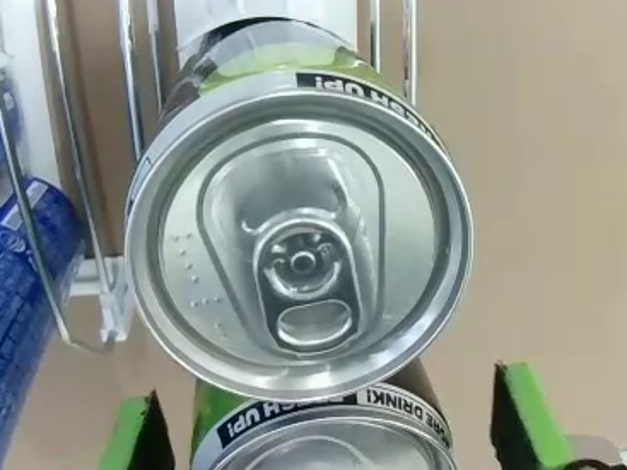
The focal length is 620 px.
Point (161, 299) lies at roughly 4.3 inches from the camera.
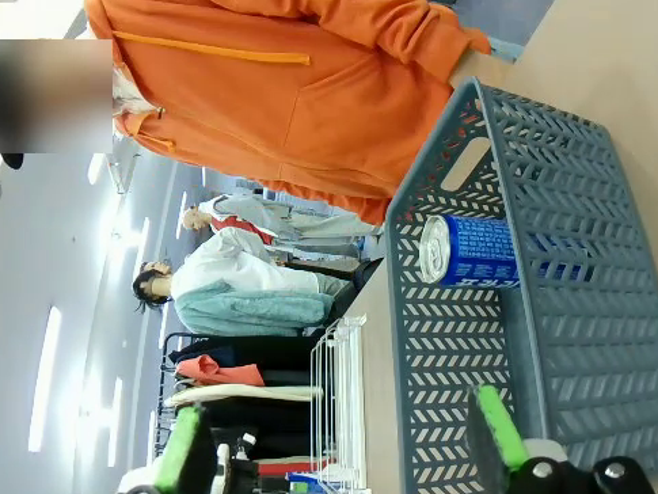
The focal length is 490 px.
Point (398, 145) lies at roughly 28.5 inches from the camera.
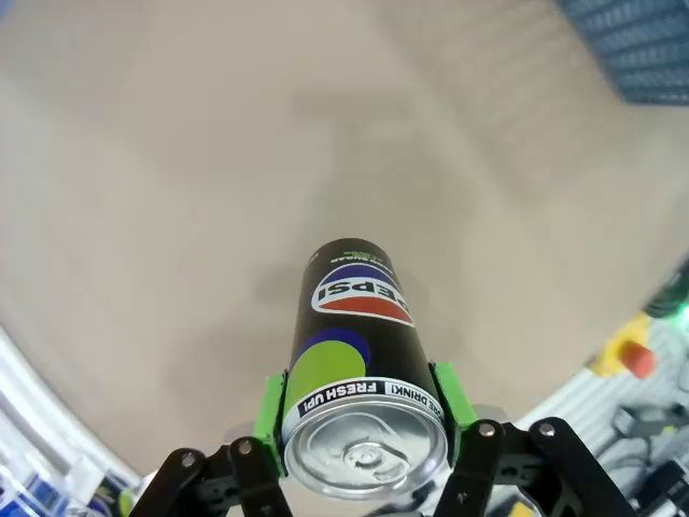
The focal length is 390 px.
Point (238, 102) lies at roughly 9.5 inches from the camera.
